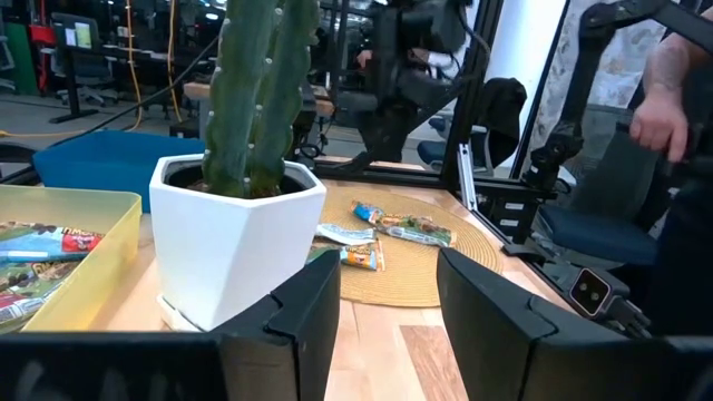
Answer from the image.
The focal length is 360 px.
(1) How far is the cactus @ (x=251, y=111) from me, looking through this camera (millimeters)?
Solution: 267
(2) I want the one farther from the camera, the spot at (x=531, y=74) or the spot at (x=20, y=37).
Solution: spot at (x=20, y=37)
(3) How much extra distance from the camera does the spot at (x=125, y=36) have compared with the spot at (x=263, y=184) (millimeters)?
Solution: 3211
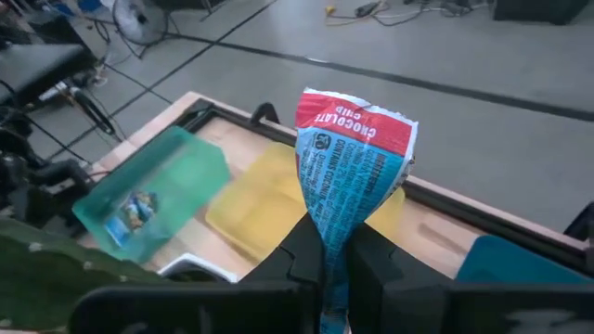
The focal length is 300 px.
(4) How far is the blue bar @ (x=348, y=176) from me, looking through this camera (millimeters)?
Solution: 80
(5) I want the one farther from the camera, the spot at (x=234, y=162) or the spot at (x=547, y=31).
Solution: spot at (x=547, y=31)
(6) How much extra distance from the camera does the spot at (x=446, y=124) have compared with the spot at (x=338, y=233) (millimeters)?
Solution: 1585
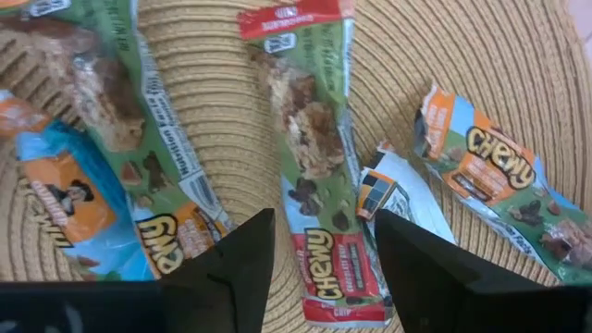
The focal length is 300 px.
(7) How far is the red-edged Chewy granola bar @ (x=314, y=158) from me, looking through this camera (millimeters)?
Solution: 111
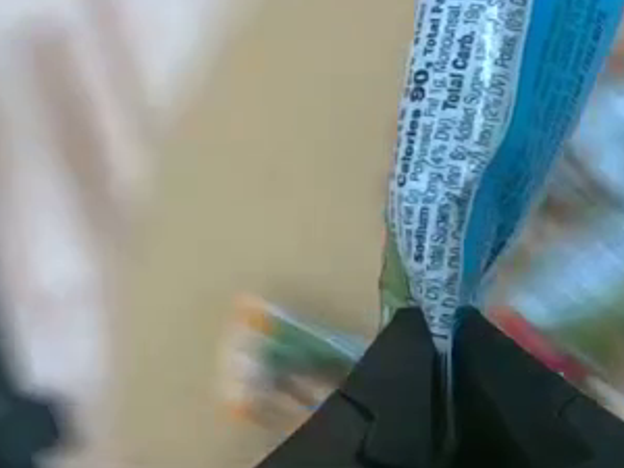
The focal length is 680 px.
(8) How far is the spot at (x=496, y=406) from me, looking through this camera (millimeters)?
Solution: 71
